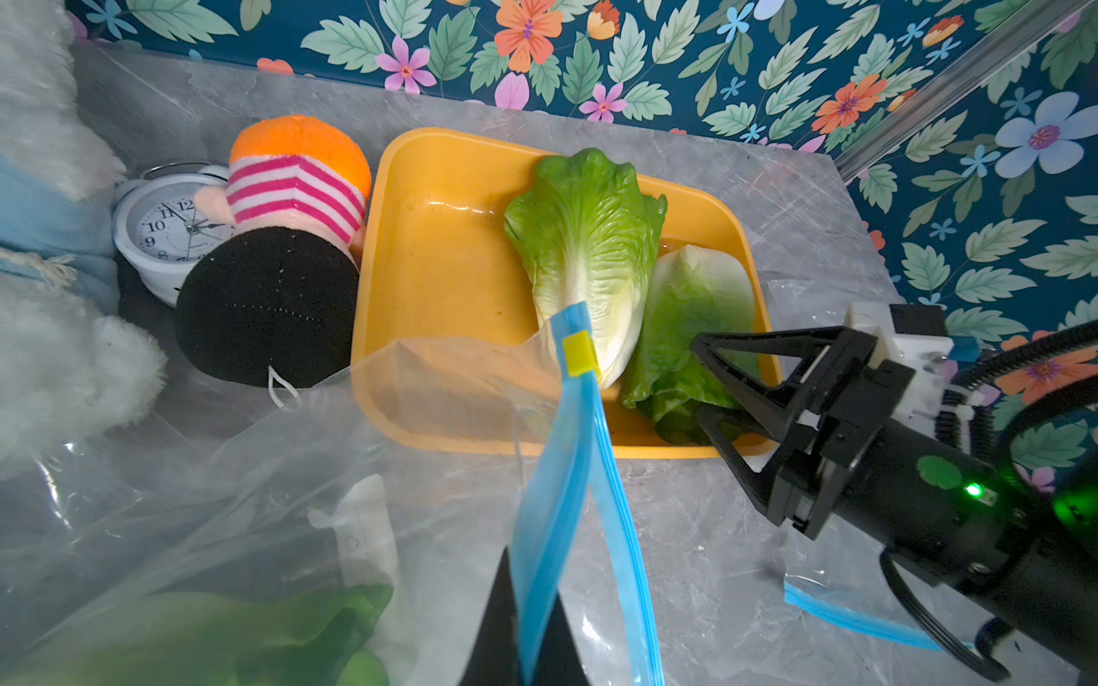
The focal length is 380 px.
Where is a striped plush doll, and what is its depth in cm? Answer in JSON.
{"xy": [265, 308], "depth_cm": 21.9}
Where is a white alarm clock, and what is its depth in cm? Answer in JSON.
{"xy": [166, 234], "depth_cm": 26.0}
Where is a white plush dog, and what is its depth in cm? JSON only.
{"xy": [82, 365], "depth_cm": 20.6}
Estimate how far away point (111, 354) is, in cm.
21.7
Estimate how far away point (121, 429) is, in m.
0.250
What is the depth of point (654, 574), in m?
0.317
